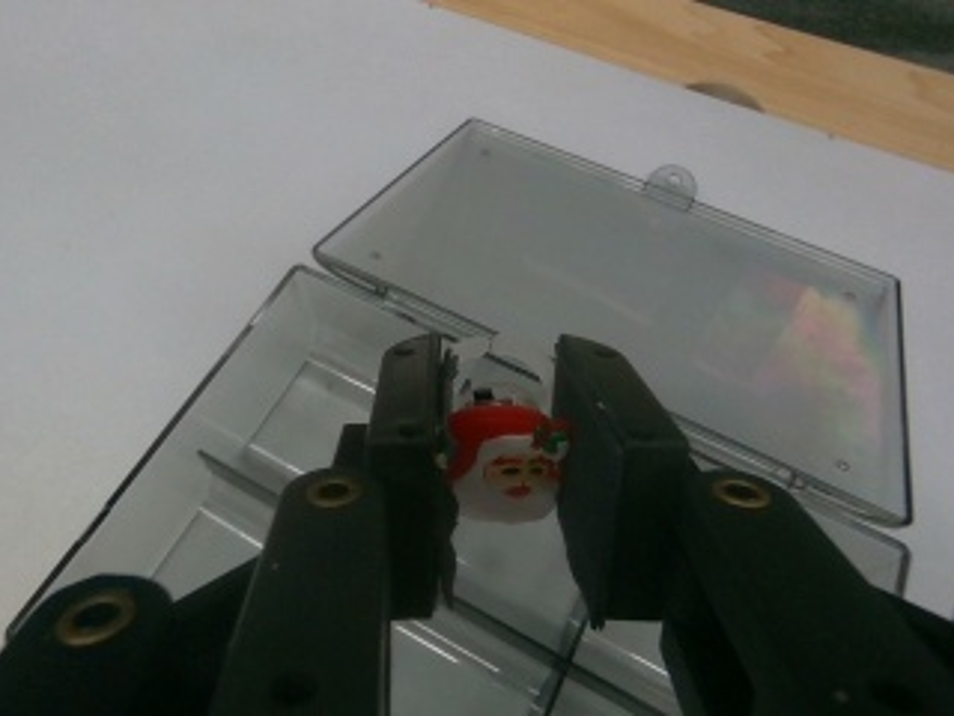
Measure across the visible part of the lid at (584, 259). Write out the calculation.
Real span ≈ 20.6 cm
Edge pixels: (406, 172), (902, 414)
Span in the image = √((902 − 406)² + (414 − 172)²) = 552 px
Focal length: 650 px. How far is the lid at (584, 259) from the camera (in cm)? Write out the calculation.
Distance from the camera = focal length × real span ÷ span in the image = 650 × 20.6 ÷ 552 = 24.3 cm
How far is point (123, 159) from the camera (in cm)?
28.2
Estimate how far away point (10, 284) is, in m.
0.251
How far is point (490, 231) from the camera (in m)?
0.262
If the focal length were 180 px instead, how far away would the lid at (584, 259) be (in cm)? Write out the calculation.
Distance from the camera = focal length × real span ÷ span in the image = 180 × 20.6 ÷ 552 = 6.7 cm
